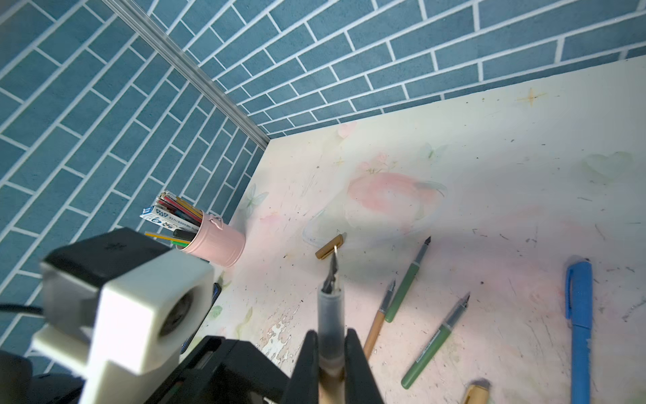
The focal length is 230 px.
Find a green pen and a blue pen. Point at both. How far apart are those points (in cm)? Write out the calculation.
Green pen: pixel (414, 268), depth ≈ 30.8 cm
Blue pen: pixel (579, 272), depth ≈ 21.9 cm
Offset in the image plane ≈ 12.8 cm
Depth offset = 30.8 − 21.9 = 8.9 cm
Straight-line distance = √(offset in the image plane² + depth offset²) = √(12.8² + 8.9²) = 15.6 cm
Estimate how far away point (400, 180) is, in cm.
39.4
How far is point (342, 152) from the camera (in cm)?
51.7
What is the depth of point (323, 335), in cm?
8.6
